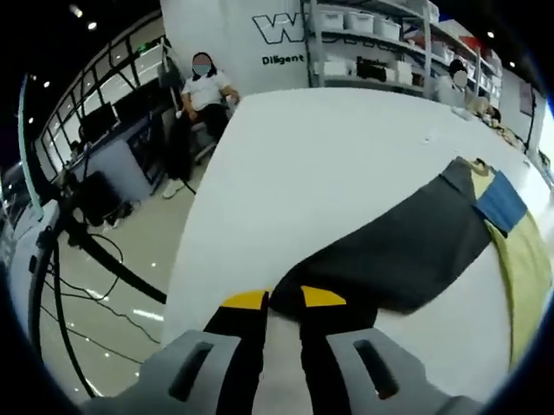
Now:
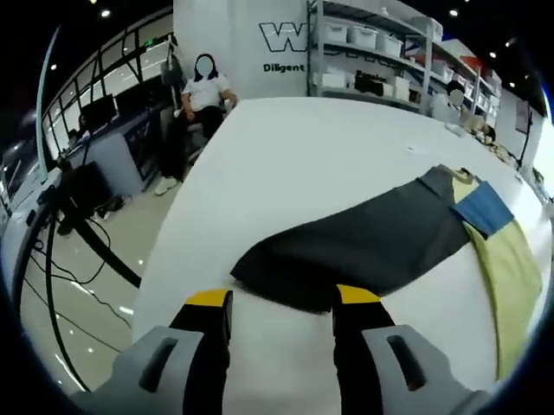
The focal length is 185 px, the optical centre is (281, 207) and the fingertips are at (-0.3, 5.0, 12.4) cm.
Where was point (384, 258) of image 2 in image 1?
[418, 269]
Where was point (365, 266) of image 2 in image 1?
[398, 278]
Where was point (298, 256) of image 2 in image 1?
[335, 277]
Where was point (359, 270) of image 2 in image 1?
[391, 282]
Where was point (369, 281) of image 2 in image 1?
[400, 293]
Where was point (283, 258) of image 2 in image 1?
[321, 278]
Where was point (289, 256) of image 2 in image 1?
[327, 275]
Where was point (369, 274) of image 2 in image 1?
[400, 285]
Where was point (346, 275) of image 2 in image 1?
[377, 289]
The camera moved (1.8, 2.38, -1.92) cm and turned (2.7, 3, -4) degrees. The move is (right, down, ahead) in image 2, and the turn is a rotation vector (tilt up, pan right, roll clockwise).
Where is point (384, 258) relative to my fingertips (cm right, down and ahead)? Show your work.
Match in image 1: (418, 269)
Lens distortion: too large to triangulate
Estimated depth: about 15.3 cm
Right of the camera: about 10.0 cm
Down from the camera: about 4.9 cm
Offset = (right, down, depth) - fingertips = (10.0, 4.9, 15.3) - (-0.3, 5.0, 12.4) = (10.3, -0.1, 2.9) cm
Between the fingers? no
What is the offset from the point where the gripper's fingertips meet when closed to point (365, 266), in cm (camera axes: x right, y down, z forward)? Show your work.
Match in image 1: (398, 278)
Lens distortion: too large to triangulate
Estimated depth: about 14.4 cm
Right of the camera: about 7.4 cm
Down from the camera: about 5.2 cm
Offset = (right, down, depth) - fingertips = (7.4, 5.2, 14.4) - (-0.3, 5.0, 12.4) = (7.7, 0.2, 2.0) cm
Between the fingers? no
